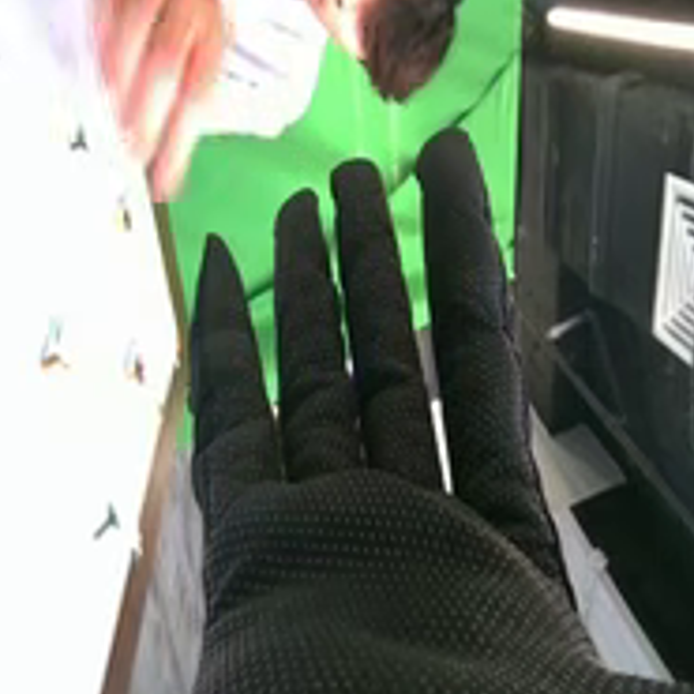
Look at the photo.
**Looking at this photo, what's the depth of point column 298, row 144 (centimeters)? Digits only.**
138.1

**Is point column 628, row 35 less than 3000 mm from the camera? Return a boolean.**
True

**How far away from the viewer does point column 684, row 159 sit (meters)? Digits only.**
1.911

